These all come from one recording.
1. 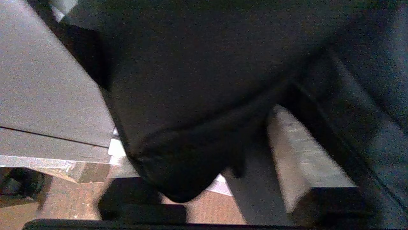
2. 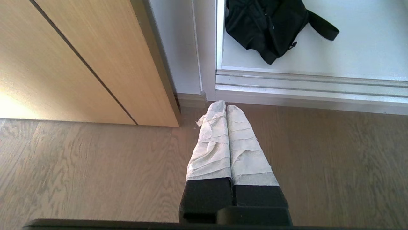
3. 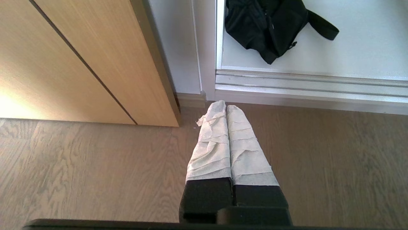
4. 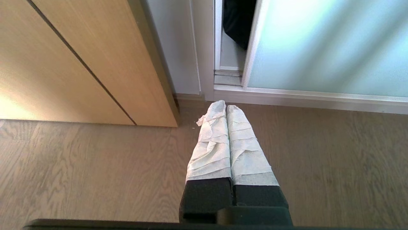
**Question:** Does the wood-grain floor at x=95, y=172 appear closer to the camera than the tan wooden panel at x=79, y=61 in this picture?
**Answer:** No.

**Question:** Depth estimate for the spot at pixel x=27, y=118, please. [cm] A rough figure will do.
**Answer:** 73

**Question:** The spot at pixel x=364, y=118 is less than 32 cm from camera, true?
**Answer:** No.

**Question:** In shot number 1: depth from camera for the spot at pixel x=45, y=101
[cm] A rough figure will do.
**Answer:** 16

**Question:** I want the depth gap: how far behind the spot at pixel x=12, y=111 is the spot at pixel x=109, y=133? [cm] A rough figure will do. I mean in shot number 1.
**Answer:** 9

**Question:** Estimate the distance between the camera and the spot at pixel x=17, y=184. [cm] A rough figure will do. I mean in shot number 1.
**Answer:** 29

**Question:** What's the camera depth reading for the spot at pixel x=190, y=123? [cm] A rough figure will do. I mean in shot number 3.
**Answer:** 75

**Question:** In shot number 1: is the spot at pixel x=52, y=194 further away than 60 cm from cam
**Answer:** No.

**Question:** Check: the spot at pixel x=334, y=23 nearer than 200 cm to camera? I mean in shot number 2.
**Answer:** Yes.

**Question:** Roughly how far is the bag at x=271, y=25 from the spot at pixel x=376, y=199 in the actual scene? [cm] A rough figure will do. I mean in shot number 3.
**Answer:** 65

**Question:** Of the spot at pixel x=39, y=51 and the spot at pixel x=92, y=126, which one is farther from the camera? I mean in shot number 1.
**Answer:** spot at pixel x=92, y=126

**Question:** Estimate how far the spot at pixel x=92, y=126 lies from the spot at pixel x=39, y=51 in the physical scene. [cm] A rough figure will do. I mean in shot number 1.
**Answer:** 8

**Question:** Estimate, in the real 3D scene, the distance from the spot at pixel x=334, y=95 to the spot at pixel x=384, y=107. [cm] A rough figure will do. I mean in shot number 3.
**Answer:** 20

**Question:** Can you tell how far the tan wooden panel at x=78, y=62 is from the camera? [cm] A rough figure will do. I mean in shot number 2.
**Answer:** 43

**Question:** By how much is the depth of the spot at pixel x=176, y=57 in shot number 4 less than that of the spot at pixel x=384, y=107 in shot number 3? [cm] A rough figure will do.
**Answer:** 17

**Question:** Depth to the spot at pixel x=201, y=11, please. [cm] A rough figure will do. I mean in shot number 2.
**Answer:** 44

